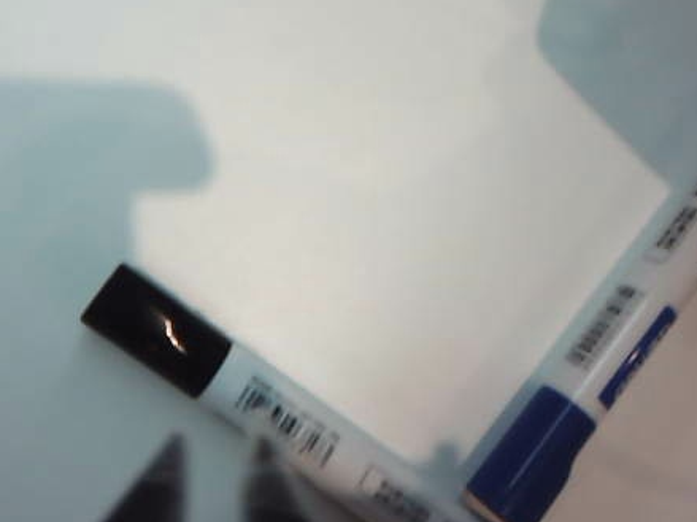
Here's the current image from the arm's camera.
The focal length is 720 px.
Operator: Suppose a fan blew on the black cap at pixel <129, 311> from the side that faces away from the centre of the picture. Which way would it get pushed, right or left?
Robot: Right.
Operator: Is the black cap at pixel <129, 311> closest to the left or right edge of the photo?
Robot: Left.
